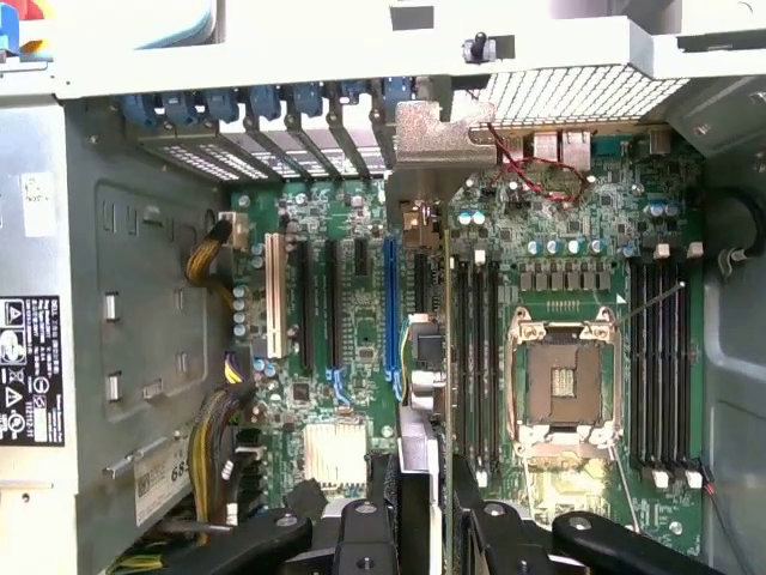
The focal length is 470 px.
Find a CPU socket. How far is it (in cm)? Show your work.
Pixel: (563, 364)
Opposite edges: (563, 321), (563, 454)
Apparent size = 454 − 321 = 133 px
Physical size ≈ 8.8 cm
Depth = focal length × physical size / apparent size = 470 × 8.8 / 133 = 31.1 cm
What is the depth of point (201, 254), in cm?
27.2
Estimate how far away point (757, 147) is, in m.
0.237
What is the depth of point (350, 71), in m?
0.177
